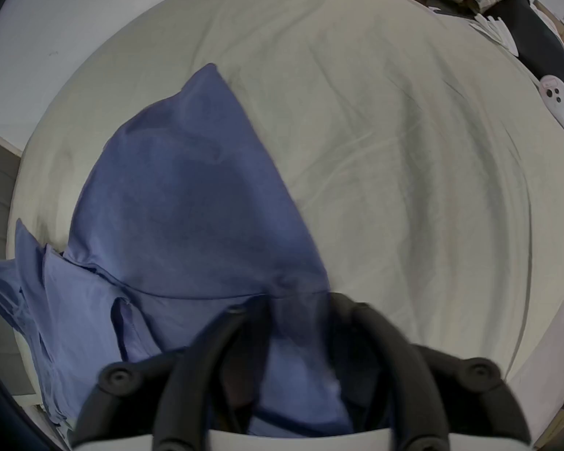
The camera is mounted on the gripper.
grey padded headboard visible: No
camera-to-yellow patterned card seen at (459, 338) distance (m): Not found
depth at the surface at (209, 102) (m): 0.189
